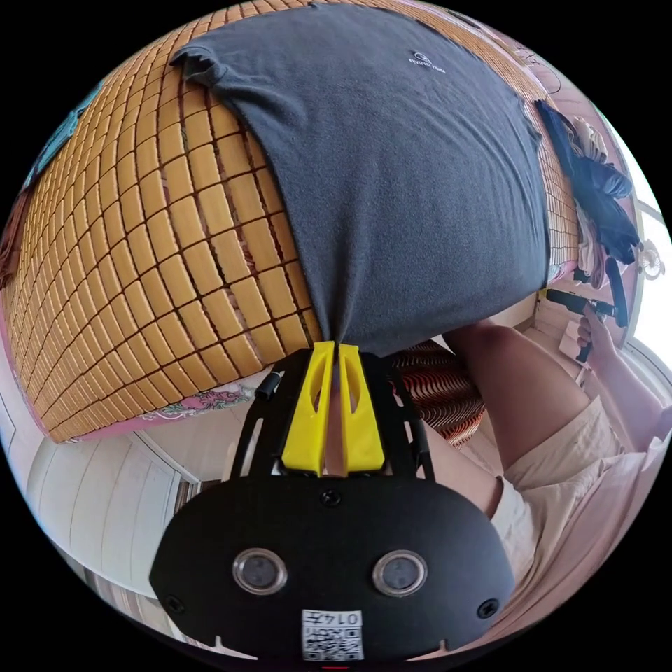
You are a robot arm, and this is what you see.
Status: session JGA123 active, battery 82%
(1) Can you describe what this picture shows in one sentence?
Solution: A gripper pinches the edge of a dark shirt lying on a tiled mat on a bed, while a person sits close by.
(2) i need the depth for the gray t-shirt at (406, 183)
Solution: 13.4 cm
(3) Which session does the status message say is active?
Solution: The active session is JGA123.
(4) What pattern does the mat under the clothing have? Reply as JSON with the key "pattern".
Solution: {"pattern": "grid of small rectangular tiles"}
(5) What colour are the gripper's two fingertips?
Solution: The gripper's fingertips are yellow.
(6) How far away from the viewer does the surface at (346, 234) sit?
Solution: 13.9 cm
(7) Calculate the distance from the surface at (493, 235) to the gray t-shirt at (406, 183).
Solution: 14.2 cm
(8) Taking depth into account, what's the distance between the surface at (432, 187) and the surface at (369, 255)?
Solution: 10.0 cm
